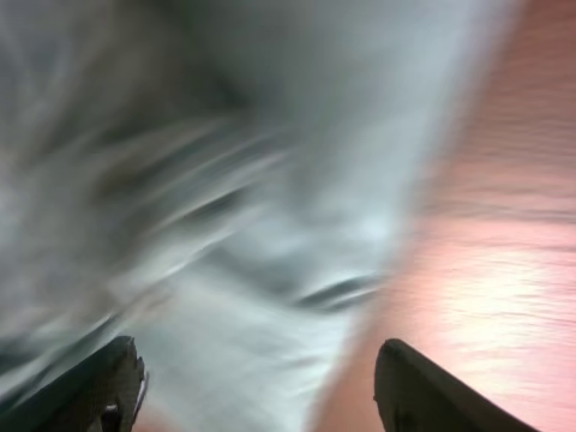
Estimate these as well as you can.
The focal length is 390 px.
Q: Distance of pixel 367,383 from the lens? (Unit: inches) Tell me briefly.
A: Somewhere near 7.0 in.
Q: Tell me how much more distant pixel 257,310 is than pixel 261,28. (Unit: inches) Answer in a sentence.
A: My estimate is 1.9 in.
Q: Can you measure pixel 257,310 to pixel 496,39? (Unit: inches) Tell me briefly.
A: About 4.9 in.
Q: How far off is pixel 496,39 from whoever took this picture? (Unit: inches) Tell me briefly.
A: About 4.5 in.
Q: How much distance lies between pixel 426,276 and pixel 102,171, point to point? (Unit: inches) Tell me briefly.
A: Estimated: 5.0 in.
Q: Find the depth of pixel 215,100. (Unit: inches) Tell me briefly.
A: Maybe 5.0 in.
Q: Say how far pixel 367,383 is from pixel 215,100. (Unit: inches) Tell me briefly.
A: 5.4 in or so.
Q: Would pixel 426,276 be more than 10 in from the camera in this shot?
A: no
